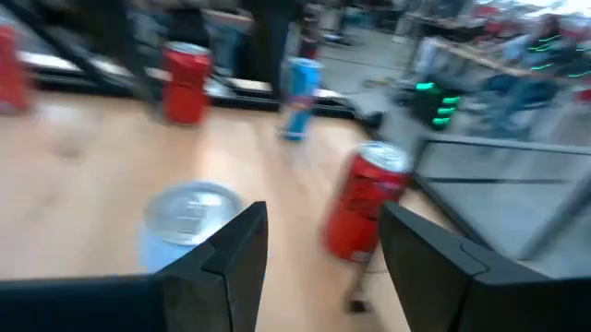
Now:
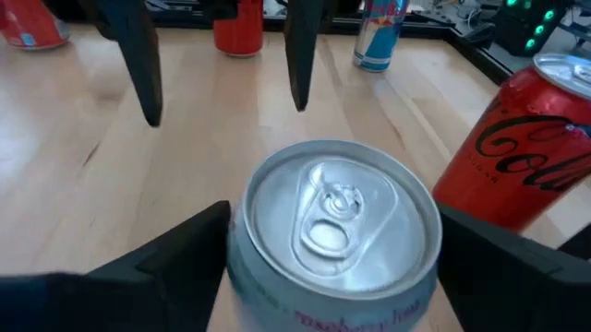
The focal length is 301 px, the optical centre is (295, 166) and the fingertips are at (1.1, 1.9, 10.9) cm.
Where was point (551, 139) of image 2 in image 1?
[367, 190]
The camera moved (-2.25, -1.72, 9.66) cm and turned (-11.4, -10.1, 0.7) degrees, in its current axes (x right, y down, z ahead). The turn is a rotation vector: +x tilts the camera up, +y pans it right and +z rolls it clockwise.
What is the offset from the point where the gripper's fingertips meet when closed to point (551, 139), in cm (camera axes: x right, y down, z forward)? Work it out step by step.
In image 1: (367, 190)
Lens distortion: small
With the camera's turn undone = (367, 190) rotated by (11.4, 10.1, -0.7) degrees = (427, 128)
Disparity in x = 427 - 551 = -124 px
Pixels from centre = 427 - 295 = 132 px
Depth = (focal length × move right - pixels from centre × move ahead) / disparity = (301 × (-2.25) - 132 × 9.66) / (-124) = (-677.25 - 1275.12) / (-124) = -1952.37 / (-124) = 15.7 cm
Right of the camera ≈ 13.6 cm
Down from the camera ≈ -1.4 cm
From the fingertips = (right, down, depth) - fingertips = (13.6, -1.4, 15.7) - (1.1, 1.9, 10.9) = (12.5, -3.3, 4.8) cm
Would closing now pinch that exact spot? no
